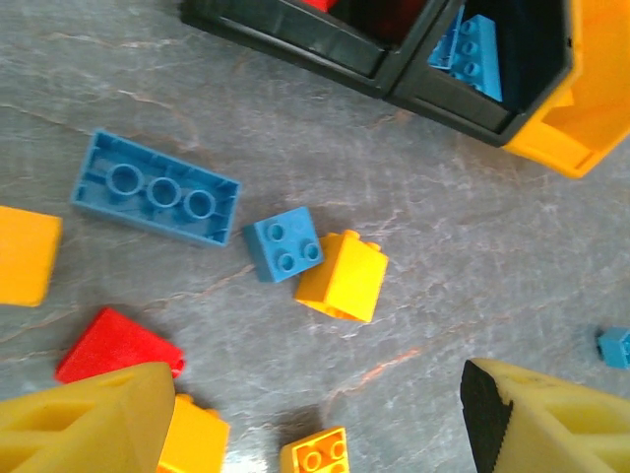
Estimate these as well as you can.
Pixel (79, 39): more than 0.07 meters from the lens or not?
Yes.
What depth does the camera see pixel (378, 167) at?
0.263 meters.
i need the depth for pixel (276, 20)
0.183 meters.
Camera-to-pixel (390, 343) range?
0.254 meters.
Quick check: how far is pixel (390, 343) from pixel (276, 20)?
0.199 meters.
Looking at this photo, is pixel (525, 302) or pixel (109, 393) farther from where the picture was taken?
Pixel (525, 302).
Looking at this photo, what's the depth of pixel (205, 459)?
0.161 meters.
